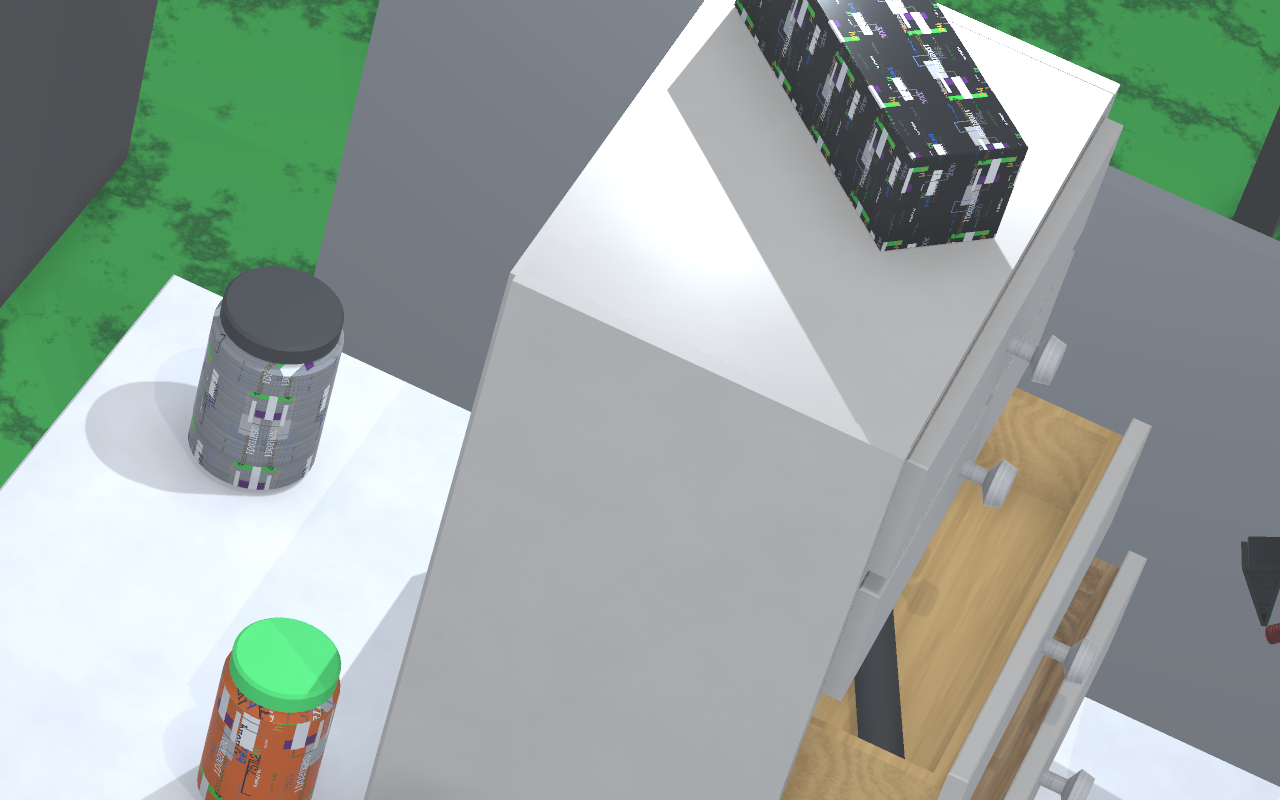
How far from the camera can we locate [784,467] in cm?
236.9

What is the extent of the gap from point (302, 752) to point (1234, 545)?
2.868 feet

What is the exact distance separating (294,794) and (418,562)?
0.248 meters

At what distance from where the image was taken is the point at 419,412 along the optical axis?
117.93 inches

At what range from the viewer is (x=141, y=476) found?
2899 millimetres

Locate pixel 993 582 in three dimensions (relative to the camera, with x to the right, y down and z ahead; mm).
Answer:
(205, 106, 2702)

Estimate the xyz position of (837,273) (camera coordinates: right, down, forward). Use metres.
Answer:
(0.103, -0.066, 2.426)

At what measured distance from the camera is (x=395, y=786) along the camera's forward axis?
8.612ft

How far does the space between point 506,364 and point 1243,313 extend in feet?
2.949

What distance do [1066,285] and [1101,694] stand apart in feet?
1.199

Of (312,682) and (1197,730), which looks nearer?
(312,682)

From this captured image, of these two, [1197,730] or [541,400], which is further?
[1197,730]

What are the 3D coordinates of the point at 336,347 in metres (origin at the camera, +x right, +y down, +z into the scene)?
(-0.187, -0.032, 2.861)

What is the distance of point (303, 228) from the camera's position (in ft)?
14.421

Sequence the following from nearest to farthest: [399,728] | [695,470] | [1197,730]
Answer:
1. [695,470]
2. [399,728]
3. [1197,730]

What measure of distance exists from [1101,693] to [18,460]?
1.129 metres

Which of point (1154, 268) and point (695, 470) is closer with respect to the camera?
point (695, 470)

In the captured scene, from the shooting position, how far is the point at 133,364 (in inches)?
116.87

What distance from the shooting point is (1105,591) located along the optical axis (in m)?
2.762

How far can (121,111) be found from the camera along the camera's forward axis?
4.317 metres

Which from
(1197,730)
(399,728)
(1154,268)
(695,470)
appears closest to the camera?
(695,470)

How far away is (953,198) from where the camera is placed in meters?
2.436

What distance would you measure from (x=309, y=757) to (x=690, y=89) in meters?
0.464
